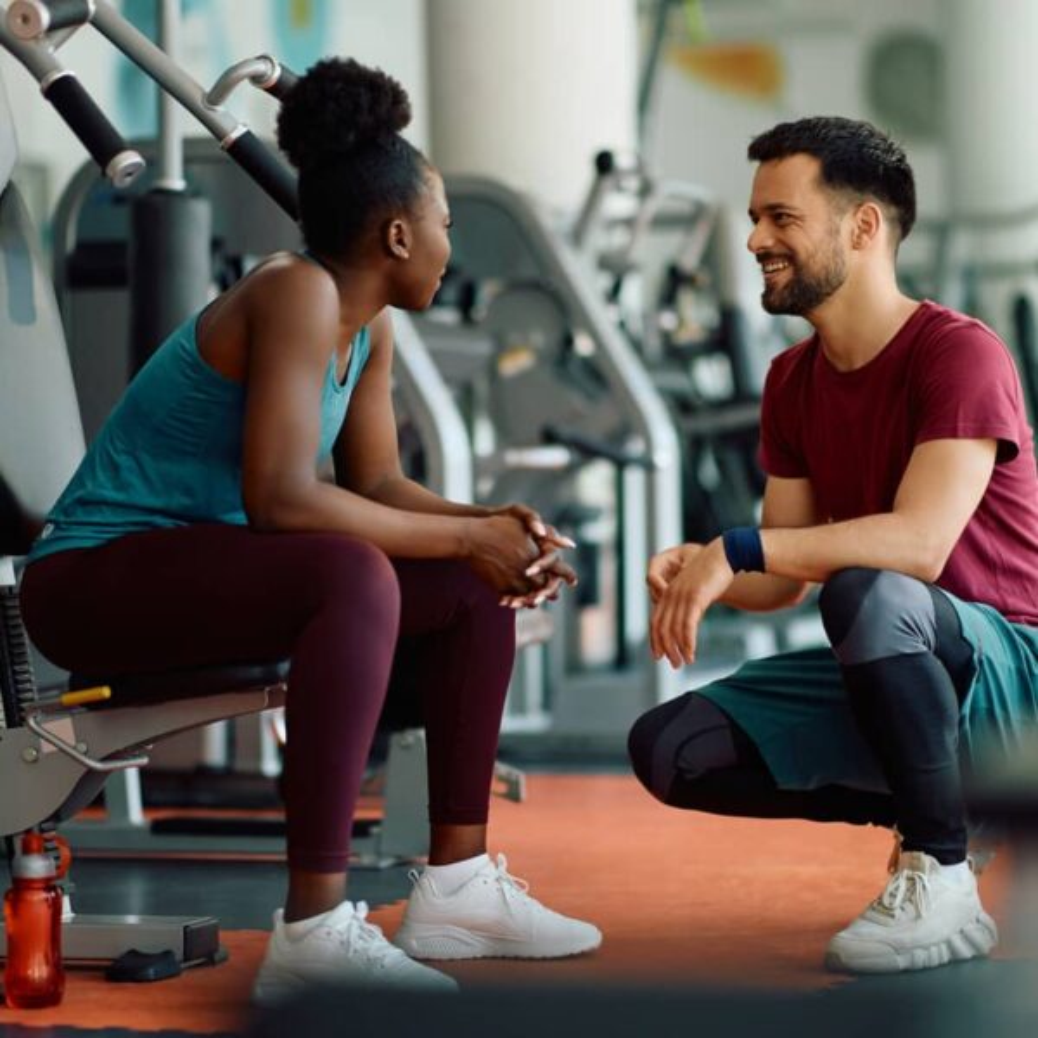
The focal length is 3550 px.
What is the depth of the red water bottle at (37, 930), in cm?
362.5
